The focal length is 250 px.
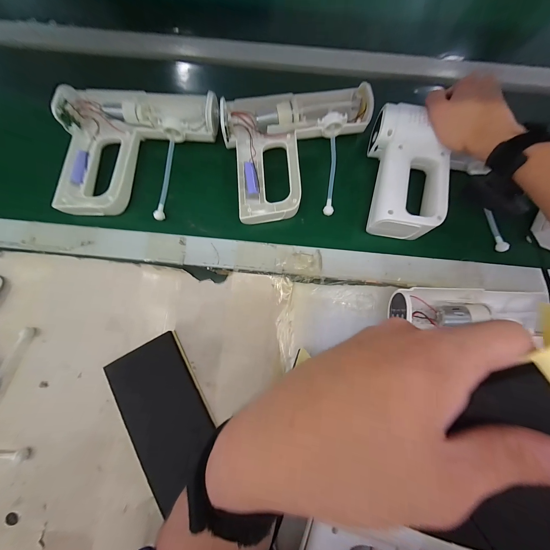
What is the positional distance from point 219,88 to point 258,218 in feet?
0.918

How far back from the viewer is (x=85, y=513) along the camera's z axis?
0.293 meters

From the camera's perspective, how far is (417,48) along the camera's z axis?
74.2 cm

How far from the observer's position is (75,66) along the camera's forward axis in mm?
353

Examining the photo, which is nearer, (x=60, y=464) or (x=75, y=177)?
(x=60, y=464)

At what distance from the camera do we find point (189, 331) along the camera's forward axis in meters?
0.329

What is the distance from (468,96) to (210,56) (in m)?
0.389

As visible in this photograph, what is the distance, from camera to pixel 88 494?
29.8cm

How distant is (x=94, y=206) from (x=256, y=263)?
23.6 cm

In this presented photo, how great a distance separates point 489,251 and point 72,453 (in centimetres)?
60.5

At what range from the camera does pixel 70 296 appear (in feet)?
1.149

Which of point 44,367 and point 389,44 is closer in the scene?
point 44,367

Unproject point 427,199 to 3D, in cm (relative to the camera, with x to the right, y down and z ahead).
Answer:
(21.2, -10.5, 35.3)

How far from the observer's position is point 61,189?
0.345m

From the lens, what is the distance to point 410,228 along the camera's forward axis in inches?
12.95

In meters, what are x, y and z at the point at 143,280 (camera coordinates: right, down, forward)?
(-0.180, 0.007, 0.346)

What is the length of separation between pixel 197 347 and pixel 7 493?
260 millimetres

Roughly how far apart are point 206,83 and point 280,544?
2.161ft

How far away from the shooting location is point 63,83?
1.159 feet

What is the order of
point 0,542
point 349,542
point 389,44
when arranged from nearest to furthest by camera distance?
point 349,542, point 0,542, point 389,44

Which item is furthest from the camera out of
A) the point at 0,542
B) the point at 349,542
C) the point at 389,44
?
the point at 389,44

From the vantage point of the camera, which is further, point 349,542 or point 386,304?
point 386,304

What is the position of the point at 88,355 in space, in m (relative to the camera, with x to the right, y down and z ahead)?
(-0.252, 0.108, 0.342)
